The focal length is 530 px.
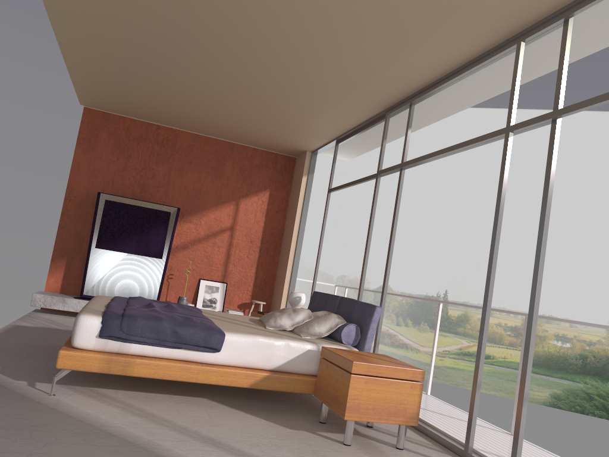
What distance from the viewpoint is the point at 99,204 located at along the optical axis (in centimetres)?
778

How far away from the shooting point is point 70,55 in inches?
239

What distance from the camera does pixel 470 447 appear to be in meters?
3.68

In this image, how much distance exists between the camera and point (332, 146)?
813 centimetres

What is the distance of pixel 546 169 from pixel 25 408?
365cm

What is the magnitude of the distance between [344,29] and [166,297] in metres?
5.48

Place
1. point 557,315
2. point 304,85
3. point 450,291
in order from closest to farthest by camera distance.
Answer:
point 304,85 < point 557,315 < point 450,291

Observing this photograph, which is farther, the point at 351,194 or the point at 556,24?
the point at 351,194

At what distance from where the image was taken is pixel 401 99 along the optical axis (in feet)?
18.8

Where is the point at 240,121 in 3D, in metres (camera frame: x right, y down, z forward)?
(-0.92, -1.54, 7.57)

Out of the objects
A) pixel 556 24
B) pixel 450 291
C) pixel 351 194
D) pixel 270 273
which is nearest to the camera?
pixel 556 24

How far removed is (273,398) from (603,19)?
3.85 m

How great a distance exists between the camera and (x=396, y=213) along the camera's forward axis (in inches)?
216

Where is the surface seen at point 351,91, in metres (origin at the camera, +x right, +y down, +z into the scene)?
(0.52, -1.49, 5.75)

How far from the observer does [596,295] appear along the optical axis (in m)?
21.7

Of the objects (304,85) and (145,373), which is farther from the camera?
(304,85)

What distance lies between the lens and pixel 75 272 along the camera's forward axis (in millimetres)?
8008

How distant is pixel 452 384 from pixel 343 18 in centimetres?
2165

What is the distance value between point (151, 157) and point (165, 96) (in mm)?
1646

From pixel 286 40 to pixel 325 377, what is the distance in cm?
295

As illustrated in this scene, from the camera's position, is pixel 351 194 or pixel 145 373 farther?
pixel 351 194

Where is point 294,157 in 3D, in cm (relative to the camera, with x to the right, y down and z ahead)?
(-18, -122, 917)

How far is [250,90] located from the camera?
20.4 ft
